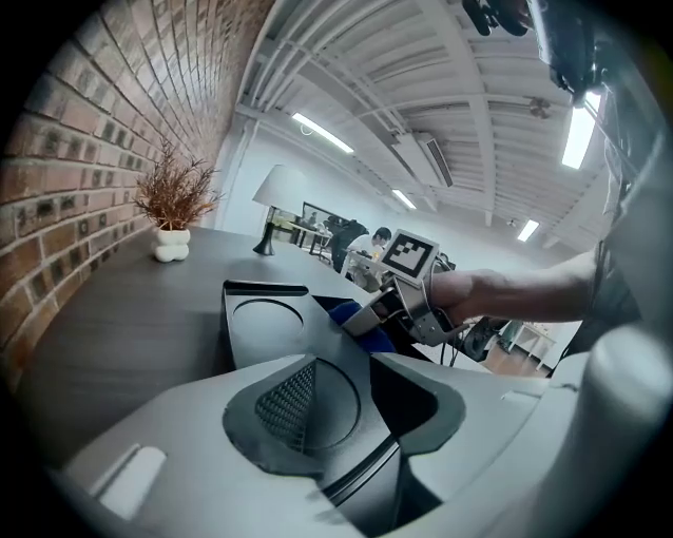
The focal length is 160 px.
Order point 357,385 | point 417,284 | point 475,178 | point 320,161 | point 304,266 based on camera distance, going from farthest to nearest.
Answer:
point 320,161 > point 475,178 > point 304,266 > point 417,284 > point 357,385

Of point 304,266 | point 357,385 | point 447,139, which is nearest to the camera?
point 357,385

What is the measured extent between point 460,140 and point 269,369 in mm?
3252

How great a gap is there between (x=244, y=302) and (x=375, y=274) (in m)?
2.027

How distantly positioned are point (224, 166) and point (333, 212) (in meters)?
2.806

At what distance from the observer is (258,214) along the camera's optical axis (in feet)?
10.517

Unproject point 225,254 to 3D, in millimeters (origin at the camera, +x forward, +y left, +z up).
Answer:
(484, 381, 49)

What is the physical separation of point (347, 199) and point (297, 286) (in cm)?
448.5

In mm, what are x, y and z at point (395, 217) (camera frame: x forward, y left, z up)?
(4942, -1922, 1695)

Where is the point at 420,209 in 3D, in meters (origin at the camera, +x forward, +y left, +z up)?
(4.468, -2.609, 1.874)

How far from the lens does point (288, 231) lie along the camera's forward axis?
396.0cm

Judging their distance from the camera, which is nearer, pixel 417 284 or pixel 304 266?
pixel 417 284

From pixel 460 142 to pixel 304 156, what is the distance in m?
3.109

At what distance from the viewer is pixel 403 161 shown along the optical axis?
2.693 meters

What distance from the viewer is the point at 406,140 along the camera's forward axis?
1.971 meters

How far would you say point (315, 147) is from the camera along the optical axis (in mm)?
2824

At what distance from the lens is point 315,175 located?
3.540 m

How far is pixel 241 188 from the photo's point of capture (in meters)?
2.774

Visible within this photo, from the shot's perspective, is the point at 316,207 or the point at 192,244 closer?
the point at 192,244

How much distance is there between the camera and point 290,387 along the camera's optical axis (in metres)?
0.072

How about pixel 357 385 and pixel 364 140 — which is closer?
pixel 357 385

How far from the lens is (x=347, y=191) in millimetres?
4164

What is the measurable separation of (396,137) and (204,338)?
134.26 inches
